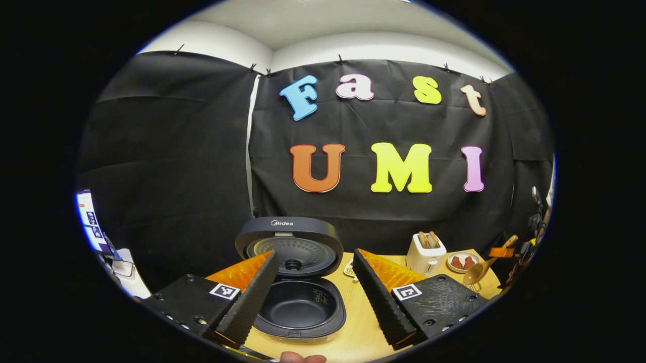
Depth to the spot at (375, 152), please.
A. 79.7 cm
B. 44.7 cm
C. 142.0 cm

A

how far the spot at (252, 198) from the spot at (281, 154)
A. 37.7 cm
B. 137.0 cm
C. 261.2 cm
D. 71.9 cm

A

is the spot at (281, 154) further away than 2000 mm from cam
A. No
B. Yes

A

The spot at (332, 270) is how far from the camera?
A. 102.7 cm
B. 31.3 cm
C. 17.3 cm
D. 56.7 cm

B

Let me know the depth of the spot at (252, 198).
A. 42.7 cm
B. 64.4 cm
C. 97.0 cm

C

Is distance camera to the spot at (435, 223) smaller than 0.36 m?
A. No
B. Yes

A

